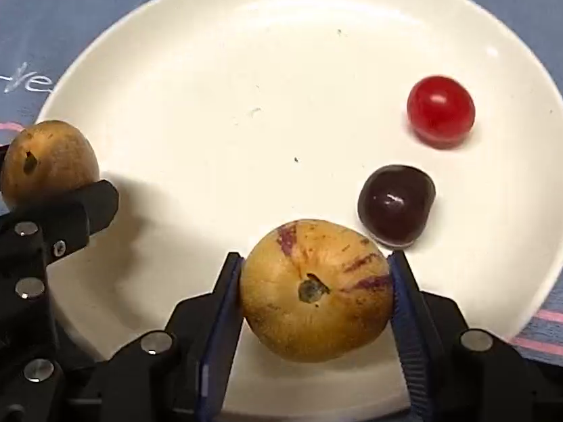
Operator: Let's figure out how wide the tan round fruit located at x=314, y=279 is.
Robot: 3.9 centimetres.
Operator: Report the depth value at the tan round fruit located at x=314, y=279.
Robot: 9.8 centimetres.
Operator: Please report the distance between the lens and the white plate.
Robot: 21.4 centimetres.
